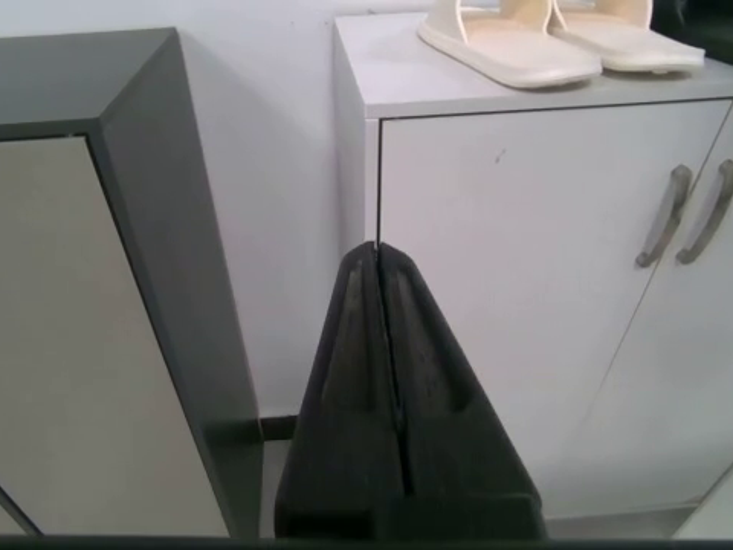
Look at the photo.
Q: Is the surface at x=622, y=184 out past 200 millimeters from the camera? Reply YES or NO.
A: YES
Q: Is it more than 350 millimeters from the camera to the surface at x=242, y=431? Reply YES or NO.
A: YES
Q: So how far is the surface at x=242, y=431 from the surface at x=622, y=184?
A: 522 millimeters
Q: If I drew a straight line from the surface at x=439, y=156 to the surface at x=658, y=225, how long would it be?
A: 182 millimeters
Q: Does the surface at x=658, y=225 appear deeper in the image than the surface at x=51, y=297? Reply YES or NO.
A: YES
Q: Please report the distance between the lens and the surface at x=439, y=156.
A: 343 millimeters
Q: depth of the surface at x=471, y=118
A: 331 millimeters
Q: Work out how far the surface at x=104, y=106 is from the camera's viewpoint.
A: 293 millimeters
